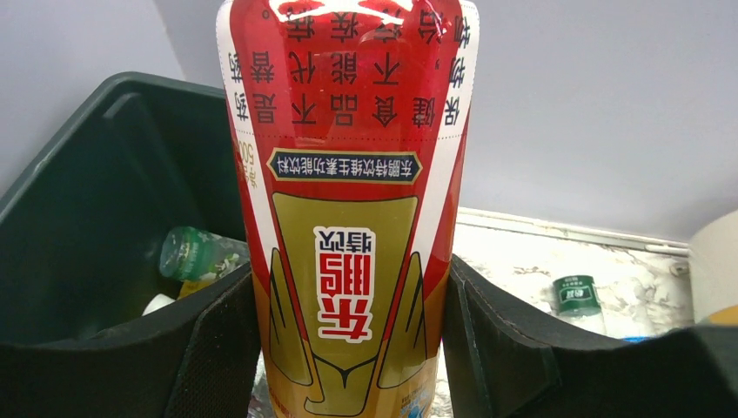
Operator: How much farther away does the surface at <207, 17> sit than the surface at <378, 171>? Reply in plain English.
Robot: 35.3 cm farther.
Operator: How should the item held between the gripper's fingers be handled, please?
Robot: Grip it firmly but without crushing it.
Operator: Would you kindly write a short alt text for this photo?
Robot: A black gripper holds an upside-down red and gold drink bottle beside a dark green bin.
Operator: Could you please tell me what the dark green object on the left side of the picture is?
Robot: It is a dark green open bin with a few items inside, including a clear bottle with a green tint.
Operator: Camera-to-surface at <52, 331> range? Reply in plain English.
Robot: The depth is 31.3 cm.
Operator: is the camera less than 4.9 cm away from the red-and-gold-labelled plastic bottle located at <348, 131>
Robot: nope
